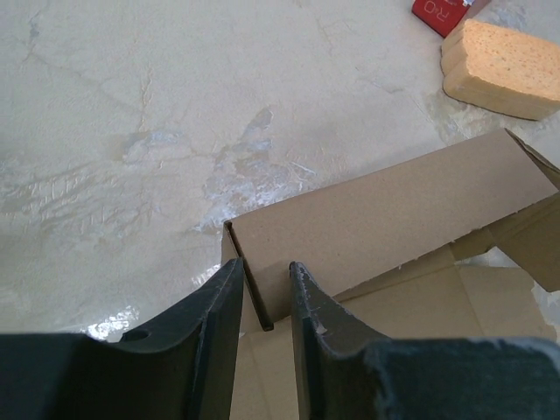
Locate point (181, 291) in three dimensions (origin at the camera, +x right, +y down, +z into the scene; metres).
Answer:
(-0.069, 0.052, 0.226)

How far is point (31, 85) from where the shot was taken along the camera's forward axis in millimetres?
249

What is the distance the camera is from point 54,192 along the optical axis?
229mm

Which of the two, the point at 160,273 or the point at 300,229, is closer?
the point at 300,229

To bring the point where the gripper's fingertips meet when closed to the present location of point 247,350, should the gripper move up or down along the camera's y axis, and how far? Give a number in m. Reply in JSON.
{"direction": "down", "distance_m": 0.064}

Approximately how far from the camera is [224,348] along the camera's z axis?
3.94 inches

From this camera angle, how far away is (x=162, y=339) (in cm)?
7.0

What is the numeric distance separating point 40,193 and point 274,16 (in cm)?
24.4

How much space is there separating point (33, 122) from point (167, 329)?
242mm

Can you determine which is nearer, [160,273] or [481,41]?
[160,273]

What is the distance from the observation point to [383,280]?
25.4cm

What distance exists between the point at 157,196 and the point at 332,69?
0.189 m

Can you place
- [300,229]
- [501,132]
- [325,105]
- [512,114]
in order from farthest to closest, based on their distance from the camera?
[512,114]
[325,105]
[501,132]
[300,229]

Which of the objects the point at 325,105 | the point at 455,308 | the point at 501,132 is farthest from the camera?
the point at 325,105

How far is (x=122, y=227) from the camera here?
0.231 meters

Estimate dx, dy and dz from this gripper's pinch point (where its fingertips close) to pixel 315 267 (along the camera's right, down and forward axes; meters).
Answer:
(0.021, 0.000, 0.004)

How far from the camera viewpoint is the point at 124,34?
0.277m

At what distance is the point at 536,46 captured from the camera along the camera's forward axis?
0.318 metres

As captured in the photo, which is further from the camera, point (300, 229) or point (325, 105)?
point (325, 105)

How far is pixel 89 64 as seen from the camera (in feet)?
0.863

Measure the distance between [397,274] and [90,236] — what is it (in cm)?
22.0

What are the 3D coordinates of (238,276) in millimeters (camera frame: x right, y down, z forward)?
(-18, 24, 130)

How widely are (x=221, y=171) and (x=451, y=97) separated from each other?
0.230m

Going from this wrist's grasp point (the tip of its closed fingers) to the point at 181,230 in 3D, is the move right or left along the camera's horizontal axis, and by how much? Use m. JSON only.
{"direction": "left", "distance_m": 0.064}

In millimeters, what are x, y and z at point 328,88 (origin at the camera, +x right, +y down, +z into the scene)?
(38, -109, 299)

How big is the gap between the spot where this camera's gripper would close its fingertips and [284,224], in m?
0.022

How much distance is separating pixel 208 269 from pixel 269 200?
0.067 meters
